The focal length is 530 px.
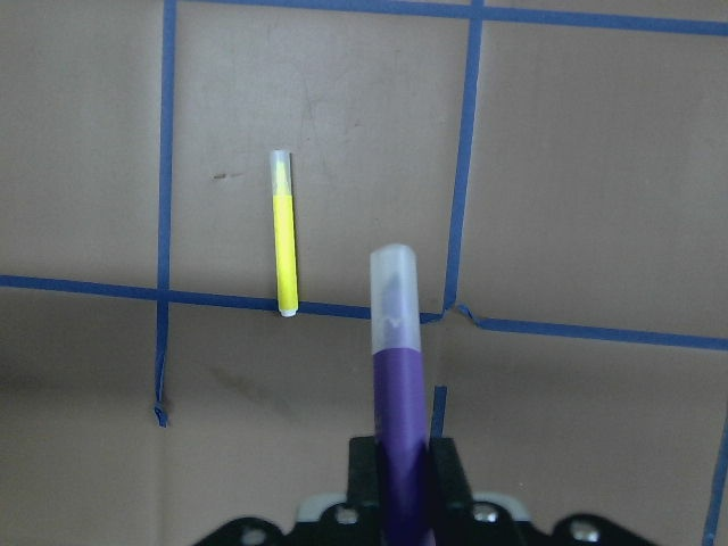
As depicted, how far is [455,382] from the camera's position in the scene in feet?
1.44

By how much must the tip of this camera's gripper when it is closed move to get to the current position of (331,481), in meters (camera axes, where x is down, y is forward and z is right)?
(0.123, 0.294, -0.044)

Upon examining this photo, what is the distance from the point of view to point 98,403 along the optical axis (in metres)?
0.46

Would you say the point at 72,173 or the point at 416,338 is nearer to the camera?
the point at 416,338

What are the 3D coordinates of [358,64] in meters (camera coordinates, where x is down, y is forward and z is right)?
(-0.163, 0.411, -0.008)

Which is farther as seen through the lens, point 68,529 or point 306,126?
point 68,529

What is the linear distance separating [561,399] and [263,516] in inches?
10.87

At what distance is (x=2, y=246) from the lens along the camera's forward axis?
1.451ft

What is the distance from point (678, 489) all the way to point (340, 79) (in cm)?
43.9

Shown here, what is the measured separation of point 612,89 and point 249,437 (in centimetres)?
40.8

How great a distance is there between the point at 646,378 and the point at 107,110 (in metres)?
0.49

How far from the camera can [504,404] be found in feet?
1.44

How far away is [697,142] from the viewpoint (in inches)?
15.97

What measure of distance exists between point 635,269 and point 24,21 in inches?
20.76

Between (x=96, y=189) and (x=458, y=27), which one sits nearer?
(x=458, y=27)

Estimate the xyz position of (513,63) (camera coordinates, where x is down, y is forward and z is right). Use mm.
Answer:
(-161, 405, 112)

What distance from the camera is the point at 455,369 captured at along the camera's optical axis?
0.44 metres

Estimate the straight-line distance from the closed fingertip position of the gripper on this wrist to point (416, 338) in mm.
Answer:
38

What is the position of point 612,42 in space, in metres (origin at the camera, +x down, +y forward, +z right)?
(-0.175, 0.400, 0.186)

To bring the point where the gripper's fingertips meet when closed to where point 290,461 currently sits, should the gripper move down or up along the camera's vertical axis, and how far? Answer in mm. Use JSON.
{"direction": "down", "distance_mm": 105}

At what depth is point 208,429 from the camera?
45.4 cm

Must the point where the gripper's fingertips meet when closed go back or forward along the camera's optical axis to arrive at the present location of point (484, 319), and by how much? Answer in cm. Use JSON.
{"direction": "forward", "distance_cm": 27.0}

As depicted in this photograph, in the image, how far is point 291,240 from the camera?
0.42 meters

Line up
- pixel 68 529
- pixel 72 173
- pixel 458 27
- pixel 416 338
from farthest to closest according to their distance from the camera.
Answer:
pixel 68 529 > pixel 72 173 > pixel 458 27 > pixel 416 338

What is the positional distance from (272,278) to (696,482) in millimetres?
394

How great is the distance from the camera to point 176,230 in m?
0.43

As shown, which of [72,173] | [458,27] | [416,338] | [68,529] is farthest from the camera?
[68,529]
